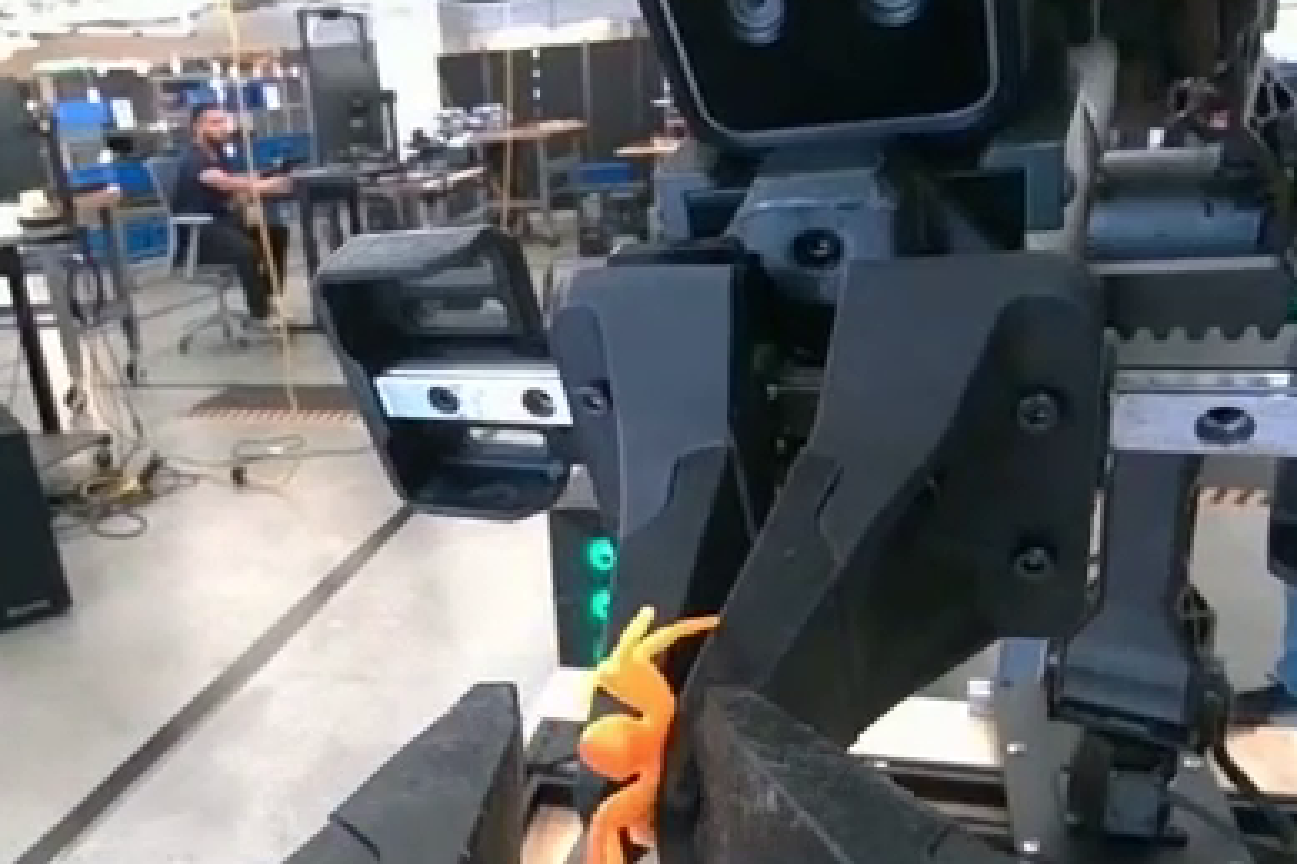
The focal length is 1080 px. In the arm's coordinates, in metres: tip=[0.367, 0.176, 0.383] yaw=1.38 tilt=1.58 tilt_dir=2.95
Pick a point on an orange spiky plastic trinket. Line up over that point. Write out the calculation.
Orange spiky plastic trinket: at (621, 755)
Going straight down, the gripper lands at: (628, 840)
Offset right in the image ≈ 0.001 m
Offset up in the image ≈ 0.007 m
Image right, in the arm's axes = (cos(yaw), sin(yaw)) = (cos(1.38), sin(1.38)) = (0.190, 0.982)
Image up, in the arm's axes = (-sin(yaw), cos(yaw)) = (-0.982, 0.190)
Move = offset right × image right + offset up × image up = 0.001 × (0.190, 0.982) + 0.007 × (-0.982, 0.190) = (-0.007, 0.002) m
New position = tip + move = (0.367, 0.176) + (-0.007, 0.002) = (0.360, 0.178) m
Distance to move = √((-0.007)² + 0.002²) = 0.007 m
Lined up to begin with (within 0.02 m)? 0.007 < 0.02, so yes
